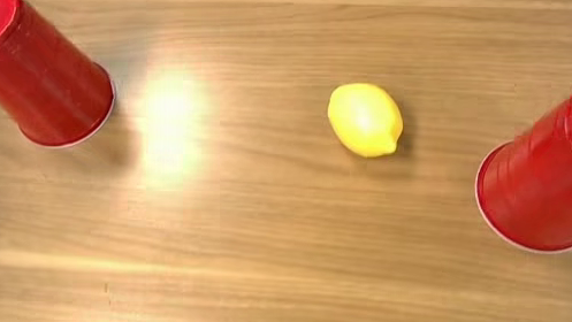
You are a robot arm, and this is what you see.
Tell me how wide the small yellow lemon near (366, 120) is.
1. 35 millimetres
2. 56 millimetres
2

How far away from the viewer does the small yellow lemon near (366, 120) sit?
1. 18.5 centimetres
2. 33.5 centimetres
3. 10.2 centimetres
2

